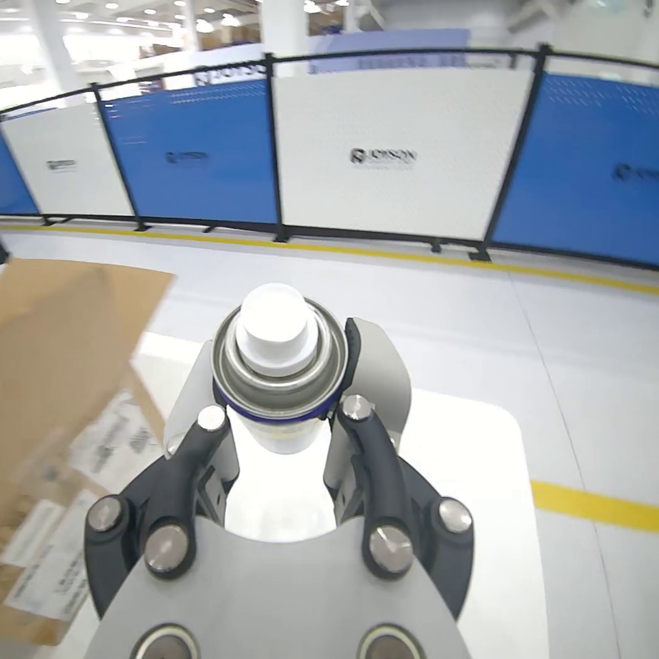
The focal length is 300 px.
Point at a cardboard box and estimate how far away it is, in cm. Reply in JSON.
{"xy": [29, 415], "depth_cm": 21.4}
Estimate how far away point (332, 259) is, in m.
2.108
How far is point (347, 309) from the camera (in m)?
1.681
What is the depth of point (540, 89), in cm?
141.0
